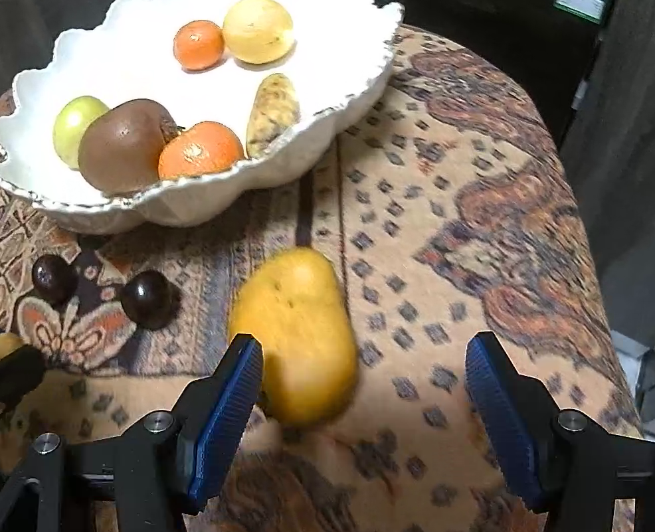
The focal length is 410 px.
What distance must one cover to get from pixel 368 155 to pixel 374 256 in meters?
0.074

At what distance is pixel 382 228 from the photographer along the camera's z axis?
212 millimetres

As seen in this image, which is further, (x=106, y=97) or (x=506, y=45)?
(x=506, y=45)

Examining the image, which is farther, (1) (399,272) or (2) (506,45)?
(2) (506,45)

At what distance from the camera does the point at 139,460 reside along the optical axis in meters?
0.067

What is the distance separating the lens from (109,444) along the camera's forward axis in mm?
75

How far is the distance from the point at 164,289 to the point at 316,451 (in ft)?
0.332

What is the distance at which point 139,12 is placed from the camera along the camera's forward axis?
29.3 cm

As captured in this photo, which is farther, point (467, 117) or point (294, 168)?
point (467, 117)

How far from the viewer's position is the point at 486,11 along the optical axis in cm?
32.6

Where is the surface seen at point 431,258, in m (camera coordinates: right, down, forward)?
(0.052, -0.004, 0.201)

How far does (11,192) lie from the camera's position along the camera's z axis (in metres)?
0.166

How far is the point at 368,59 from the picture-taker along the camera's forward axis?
0.225 metres

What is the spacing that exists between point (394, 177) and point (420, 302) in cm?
8.2

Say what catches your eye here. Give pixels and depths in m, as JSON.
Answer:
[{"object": "blurred yellow fruit", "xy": [294, 345], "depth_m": 0.147}]

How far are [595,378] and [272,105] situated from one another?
0.738 feet

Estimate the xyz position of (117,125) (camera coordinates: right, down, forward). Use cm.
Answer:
(-11.8, -7.5, 19.6)

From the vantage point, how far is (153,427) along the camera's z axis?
0.077 metres
